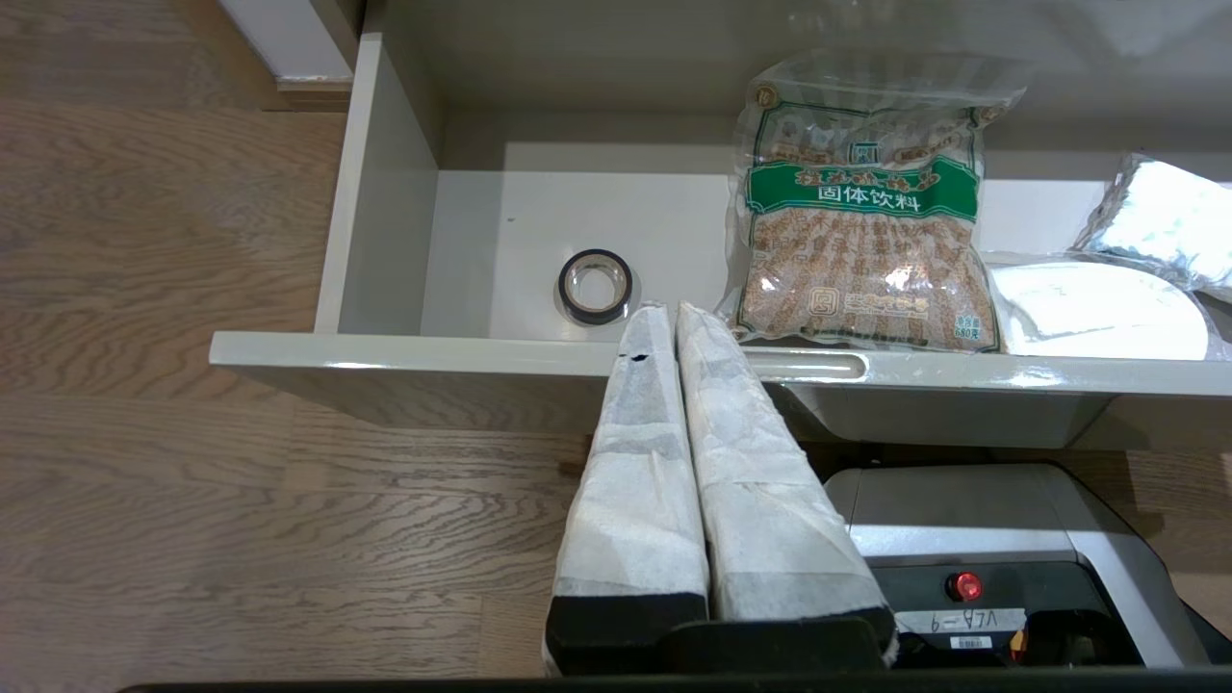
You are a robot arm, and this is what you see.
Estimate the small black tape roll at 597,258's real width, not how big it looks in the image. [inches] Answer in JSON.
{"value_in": 2.5}

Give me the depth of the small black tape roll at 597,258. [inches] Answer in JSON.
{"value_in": 21.6}

